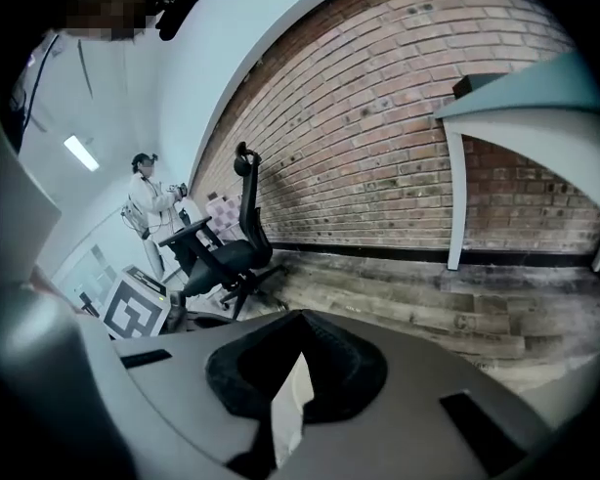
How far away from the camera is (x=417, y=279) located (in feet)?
2.17

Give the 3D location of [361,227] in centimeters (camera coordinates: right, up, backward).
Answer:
(38.4, 8.0, -88.4)

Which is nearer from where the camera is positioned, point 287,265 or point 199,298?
point 287,265

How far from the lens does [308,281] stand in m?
1.06

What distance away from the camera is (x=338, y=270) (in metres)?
1.01

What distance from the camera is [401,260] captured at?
81.5 cm

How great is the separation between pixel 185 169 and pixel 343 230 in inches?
100.81

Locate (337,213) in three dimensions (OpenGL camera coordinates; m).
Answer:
(0.245, 0.172, -0.934)

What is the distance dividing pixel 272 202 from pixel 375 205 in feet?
2.87

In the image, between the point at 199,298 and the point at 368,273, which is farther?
the point at 199,298

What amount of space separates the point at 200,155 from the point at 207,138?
0.44 metres

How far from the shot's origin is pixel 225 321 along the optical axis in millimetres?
197

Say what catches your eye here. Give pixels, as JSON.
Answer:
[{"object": "person", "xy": [148, 199]}]

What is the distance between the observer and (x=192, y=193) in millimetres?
2822

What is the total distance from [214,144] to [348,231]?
5.176 ft

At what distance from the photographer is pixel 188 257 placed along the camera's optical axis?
1.24 metres

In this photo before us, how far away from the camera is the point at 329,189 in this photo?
2.811 feet

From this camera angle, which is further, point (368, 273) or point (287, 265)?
point (287, 265)
